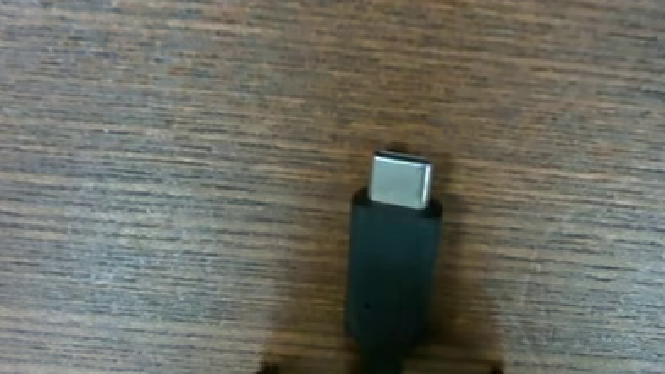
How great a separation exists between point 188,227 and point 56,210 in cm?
1.9

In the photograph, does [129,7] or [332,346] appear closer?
[129,7]

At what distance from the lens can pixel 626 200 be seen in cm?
7.3

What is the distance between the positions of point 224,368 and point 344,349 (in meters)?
0.02

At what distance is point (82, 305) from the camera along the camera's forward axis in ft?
0.30

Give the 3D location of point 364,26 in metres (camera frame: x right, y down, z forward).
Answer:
(0.004, -0.020, 0.067)

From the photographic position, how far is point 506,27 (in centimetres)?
6.5

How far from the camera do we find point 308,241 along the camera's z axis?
82mm

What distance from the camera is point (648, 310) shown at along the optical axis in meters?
0.08

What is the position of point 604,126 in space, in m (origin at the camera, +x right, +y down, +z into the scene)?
(0.036, -0.008, 0.069)

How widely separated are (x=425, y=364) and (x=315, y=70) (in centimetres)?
5.2

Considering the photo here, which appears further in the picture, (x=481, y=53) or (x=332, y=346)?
(x=332, y=346)

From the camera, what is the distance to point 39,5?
7.1 cm

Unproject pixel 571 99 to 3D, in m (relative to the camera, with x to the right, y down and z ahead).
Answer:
(0.031, -0.011, 0.068)

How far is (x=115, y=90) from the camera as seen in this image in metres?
0.07

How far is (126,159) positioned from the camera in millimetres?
79

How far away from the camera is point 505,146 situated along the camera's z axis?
0.07 m

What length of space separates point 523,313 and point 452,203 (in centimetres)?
2.3
